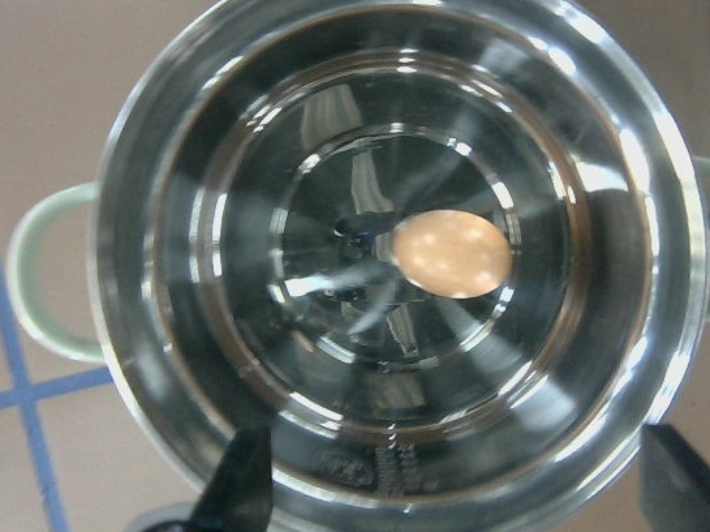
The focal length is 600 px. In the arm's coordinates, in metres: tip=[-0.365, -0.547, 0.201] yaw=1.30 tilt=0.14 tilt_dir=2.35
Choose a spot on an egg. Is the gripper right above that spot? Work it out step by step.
Egg: pixel (451, 252)
Where the gripper would land: (406, 334)
Gap right in the image ≈ 0.017 m
Gap up in the image ≈ 0.045 m
Image right, in the arm's axes = (cos(yaw), sin(yaw)) = (cos(1.30), sin(1.30)) = (0.267, 0.964)
Image up, in the arm's axes = (-sin(yaw), cos(yaw)) = (-0.964, 0.267)
Move = gap right × image right + gap up × image up = 0.017 × (0.267, 0.964) + 0.045 × (-0.964, 0.267) = (-0.039, 0.028) m
Goal = tip + move = (-0.365, -0.547) + (-0.039, 0.028) = (-0.404, -0.519) m
Length of the move = √((-0.039)² + 0.028²) = 0.048 m
Lined up (within 0.02 m)? 0.048 ≥ 0.02, so no
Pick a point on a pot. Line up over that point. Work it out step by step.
Pot: pixel (362, 91)
Where the gripper would land: (406, 334)
Gap right in the image ≈ -0.023 m
Gap up in the image ≈ 0.124 m
Image right, in the arm's axes = (cos(yaw), sin(yaw)) = (cos(1.30), sin(1.30)) = (0.267, 0.964)
Image up, in the arm's axes = (-sin(yaw), cos(yaw)) = (-0.964, 0.267)
Move = gap right × image right + gap up × image up = -0.023 × (0.267, 0.964) + 0.124 × (-0.964, 0.267) = (-0.126, 0.011) m
Goal = tip + move = (-0.365, -0.547) + (-0.126, 0.011) = (-0.491, -0.536) m
Length of the move = √((-0.126)² + 0.011²) = 0.126 m
Lined up to begin with (within 0.02 m)? 0.126 ≥ 0.02, so no
